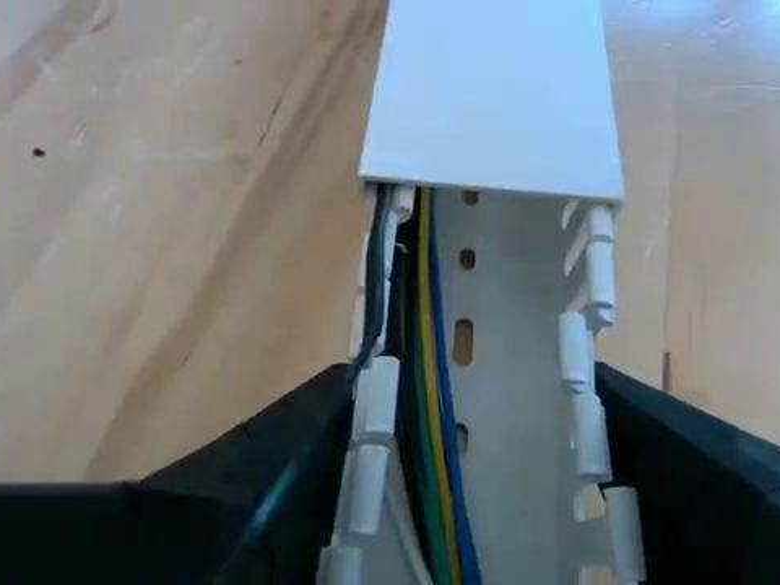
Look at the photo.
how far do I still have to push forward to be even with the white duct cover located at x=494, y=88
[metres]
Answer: About 0.023 metres.
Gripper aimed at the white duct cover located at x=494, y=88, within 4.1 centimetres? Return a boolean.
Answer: False
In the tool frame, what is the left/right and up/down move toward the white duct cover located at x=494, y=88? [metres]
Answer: Right 0.009 metres; up 0.059 metres.
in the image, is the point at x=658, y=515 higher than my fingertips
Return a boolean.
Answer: False.
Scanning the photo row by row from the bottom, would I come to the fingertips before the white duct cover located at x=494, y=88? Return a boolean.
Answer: True.
